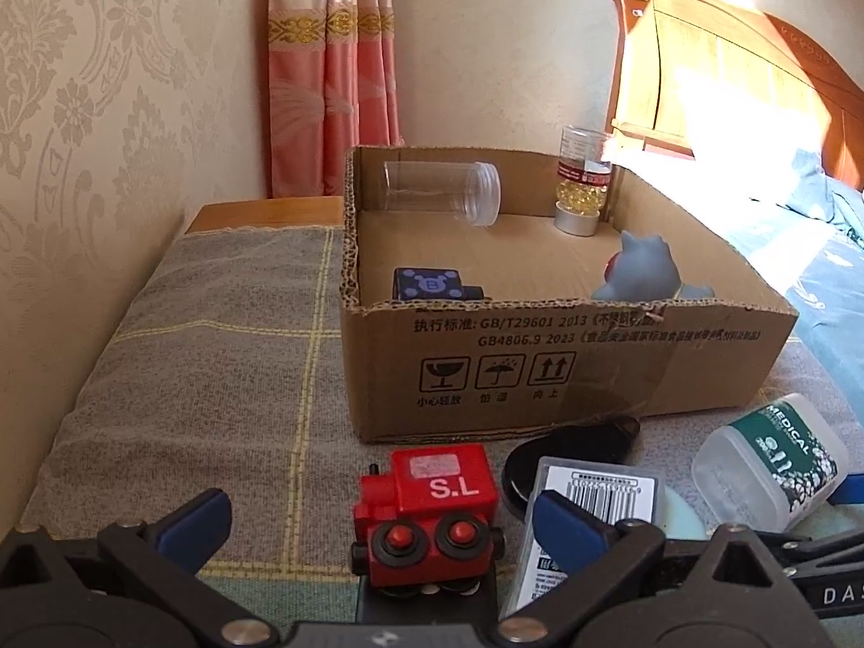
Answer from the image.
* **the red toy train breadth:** 4.9 cm
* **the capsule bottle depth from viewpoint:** 34.0 cm
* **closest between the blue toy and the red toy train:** the red toy train
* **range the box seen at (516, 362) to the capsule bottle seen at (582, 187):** 23.9 cm
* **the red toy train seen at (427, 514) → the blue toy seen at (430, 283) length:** 13.1 cm
